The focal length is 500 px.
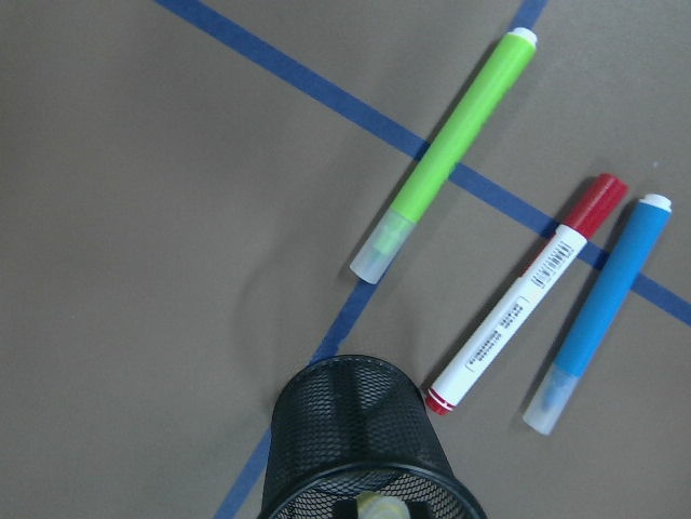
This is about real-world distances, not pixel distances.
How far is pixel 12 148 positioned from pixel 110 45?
6.5 cm

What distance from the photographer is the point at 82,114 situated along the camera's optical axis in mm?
226

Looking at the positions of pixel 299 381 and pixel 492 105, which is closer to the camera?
pixel 492 105

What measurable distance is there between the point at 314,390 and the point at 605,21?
218 millimetres

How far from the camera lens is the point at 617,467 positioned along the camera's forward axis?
28.5 cm

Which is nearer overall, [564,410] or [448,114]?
[448,114]

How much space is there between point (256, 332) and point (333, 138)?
0.337ft

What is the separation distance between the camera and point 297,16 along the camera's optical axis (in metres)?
0.223

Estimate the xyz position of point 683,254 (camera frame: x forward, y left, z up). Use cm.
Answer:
(25.9, -17.6, 0.4)

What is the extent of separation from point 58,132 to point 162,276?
7.9cm

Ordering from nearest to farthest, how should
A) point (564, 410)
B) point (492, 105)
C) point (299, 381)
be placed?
1. point (492, 105)
2. point (299, 381)
3. point (564, 410)

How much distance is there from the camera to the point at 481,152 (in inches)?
9.51

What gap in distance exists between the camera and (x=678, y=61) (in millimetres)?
237

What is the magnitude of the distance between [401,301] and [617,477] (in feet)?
0.548

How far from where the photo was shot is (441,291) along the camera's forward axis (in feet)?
0.838

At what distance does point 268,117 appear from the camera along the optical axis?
23.1 centimetres

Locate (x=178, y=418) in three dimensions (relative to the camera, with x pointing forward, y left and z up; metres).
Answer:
(0.260, 0.087, -0.082)

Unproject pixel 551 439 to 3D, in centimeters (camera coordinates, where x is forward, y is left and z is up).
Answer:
(27.8, -11.4, -9.9)

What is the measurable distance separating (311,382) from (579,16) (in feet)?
0.694

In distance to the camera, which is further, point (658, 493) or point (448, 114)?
point (658, 493)

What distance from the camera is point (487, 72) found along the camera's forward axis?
224mm

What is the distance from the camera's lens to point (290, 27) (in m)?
0.224

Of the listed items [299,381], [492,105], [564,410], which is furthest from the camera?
[564,410]
